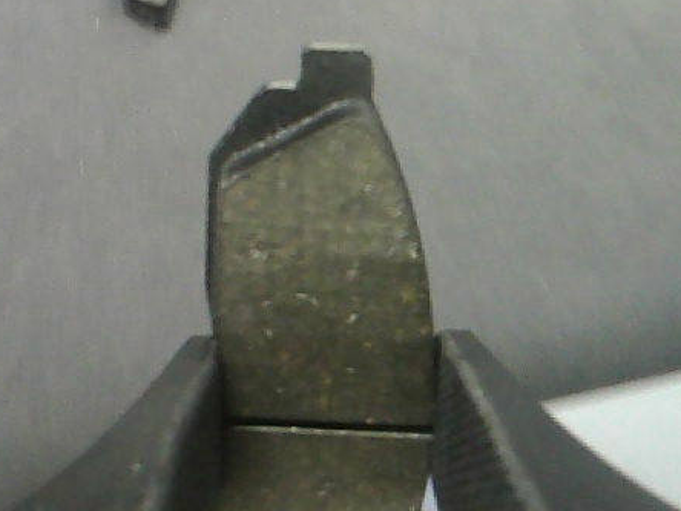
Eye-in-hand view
What's the camera's distance to the point at column 568, row 293? I need it in centimeters. 39.6 cm
Check whether the distance from the camera to the point at column 551, row 448 is below 10 cm. Answer yes or no. yes
Which object lies further away from the lens, the point at column 654, row 203 or the point at column 381, row 187? the point at column 654, row 203
Estimate the true distance between the point at column 161, row 381 and the point at column 362, row 197. I need it in centimeters. 4.0 cm
If you stretched a string from the point at column 424, row 318 straight to the point at column 568, row 293, how long would it be? I need it in centimeters. 29.9 cm
